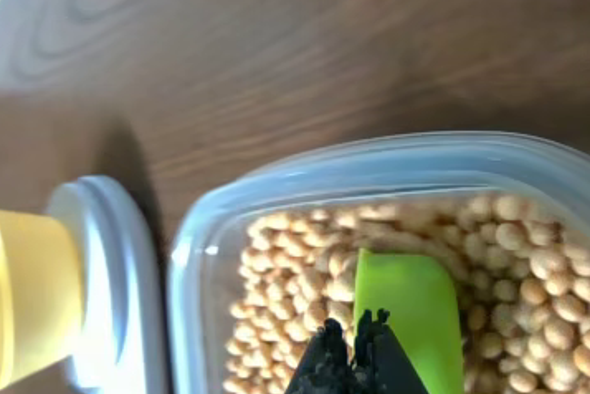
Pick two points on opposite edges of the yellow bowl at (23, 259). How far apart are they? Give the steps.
True size ≈ 10.0 cm
Opposite edges: (21, 214), (31, 373)
Size in the image = √((31 - 21)² + (373 - 214)²) = 159 px
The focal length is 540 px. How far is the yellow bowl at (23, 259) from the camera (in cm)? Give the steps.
Depth = focal length · true size / size in the image = 540 · 10.0 / 159 = 34.0 cm
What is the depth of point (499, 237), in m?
0.118
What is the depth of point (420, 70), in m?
0.198
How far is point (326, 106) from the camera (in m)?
0.235
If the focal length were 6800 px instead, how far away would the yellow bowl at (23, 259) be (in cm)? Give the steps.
Depth = focal length · true size / size in the image = 6800 · 10.0 / 159 = 427.7 cm
